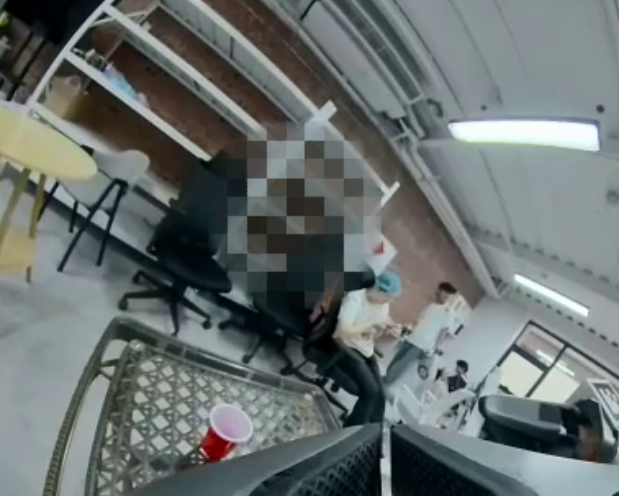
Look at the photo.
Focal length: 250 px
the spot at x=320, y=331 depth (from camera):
1.642 metres
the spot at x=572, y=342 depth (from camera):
2.606 metres
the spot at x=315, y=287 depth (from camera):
2.250 metres
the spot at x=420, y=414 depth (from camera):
1.461 metres
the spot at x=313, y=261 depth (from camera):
2.270 metres
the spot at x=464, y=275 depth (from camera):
4.146 metres
